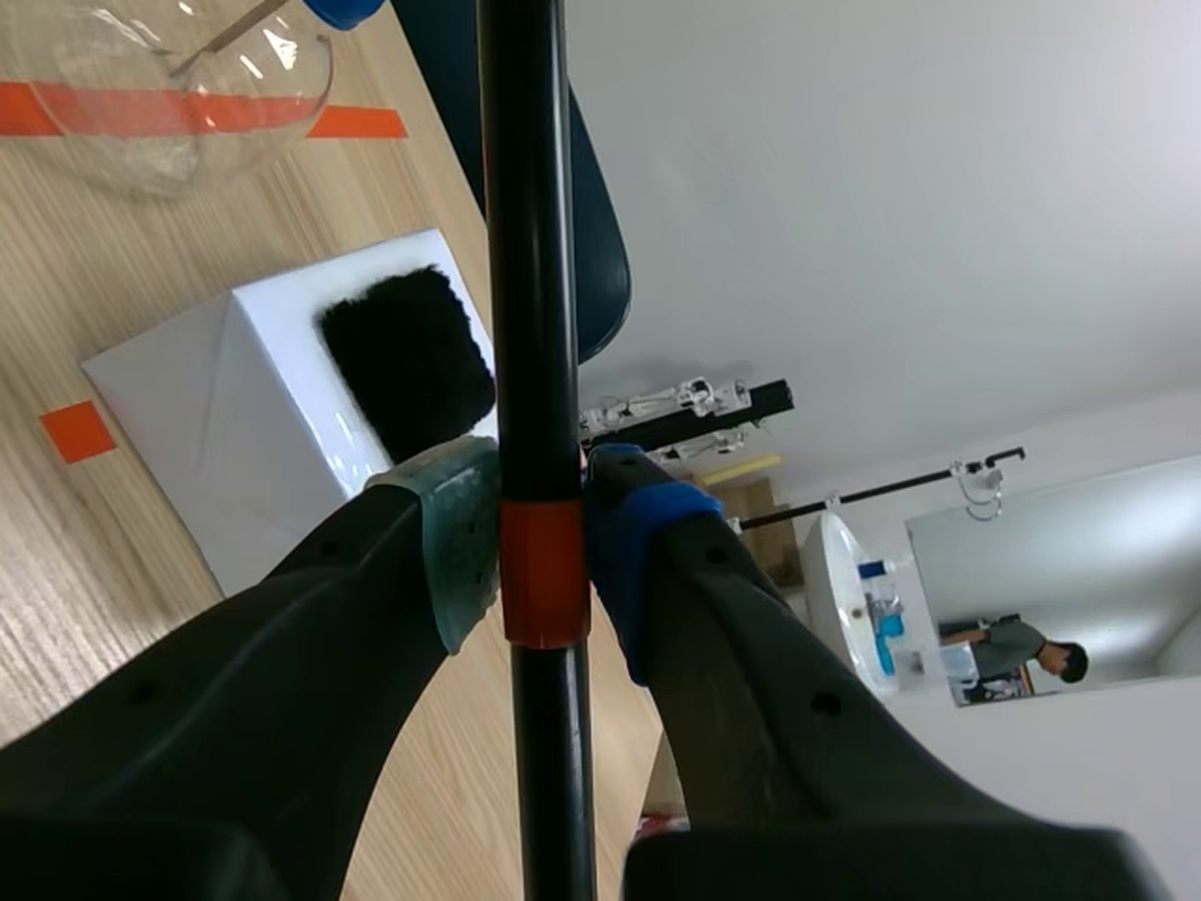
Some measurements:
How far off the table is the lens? 26.3 cm.
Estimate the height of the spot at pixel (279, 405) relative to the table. 7.6 cm.
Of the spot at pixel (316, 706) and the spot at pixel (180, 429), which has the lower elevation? The spot at pixel (180, 429).
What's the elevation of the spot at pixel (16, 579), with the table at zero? 0.0 cm.
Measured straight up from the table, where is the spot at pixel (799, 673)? 24.9 cm.
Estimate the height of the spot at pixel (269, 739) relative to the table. 20.4 cm.
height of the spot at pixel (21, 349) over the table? 0.0 cm.
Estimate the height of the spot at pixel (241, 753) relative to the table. 20.4 cm.
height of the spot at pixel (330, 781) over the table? 19.9 cm.
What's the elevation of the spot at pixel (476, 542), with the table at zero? 20.3 cm.
